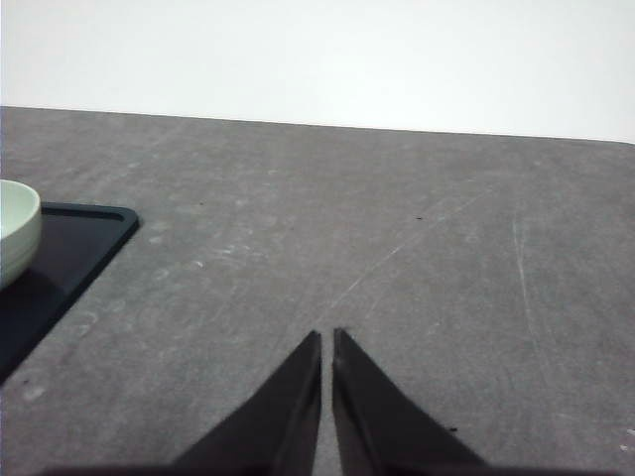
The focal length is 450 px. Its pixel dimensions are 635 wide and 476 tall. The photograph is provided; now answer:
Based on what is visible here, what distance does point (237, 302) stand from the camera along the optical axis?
33.2cm

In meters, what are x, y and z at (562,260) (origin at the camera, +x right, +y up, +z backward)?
(0.210, -0.021, -0.401)

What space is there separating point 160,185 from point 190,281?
0.187m

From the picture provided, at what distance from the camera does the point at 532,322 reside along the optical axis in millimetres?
328

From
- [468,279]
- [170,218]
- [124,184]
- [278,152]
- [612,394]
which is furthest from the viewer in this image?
[278,152]

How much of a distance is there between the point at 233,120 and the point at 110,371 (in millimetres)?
517

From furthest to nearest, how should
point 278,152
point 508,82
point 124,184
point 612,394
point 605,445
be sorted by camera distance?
point 508,82 → point 278,152 → point 124,184 → point 612,394 → point 605,445

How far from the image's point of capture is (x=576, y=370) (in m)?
0.290

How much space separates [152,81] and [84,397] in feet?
1.854

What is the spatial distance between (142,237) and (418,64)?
0.469 m

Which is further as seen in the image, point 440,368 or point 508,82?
point 508,82

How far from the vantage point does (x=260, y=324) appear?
1.031 feet

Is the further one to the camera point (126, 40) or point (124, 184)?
point (126, 40)

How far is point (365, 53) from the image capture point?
65.7 centimetres

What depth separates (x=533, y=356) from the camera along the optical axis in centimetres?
29.9

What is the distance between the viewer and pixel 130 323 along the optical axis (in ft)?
1.015

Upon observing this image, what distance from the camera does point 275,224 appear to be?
43.5cm

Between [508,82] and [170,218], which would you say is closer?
[170,218]

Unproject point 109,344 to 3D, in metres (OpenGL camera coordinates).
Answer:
(-0.140, -0.070, -0.292)

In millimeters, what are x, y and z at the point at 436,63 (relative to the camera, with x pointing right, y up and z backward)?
(161, 253, -659)

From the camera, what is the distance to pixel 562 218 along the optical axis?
0.471 metres

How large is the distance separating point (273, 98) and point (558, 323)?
526mm

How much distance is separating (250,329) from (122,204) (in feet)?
0.766
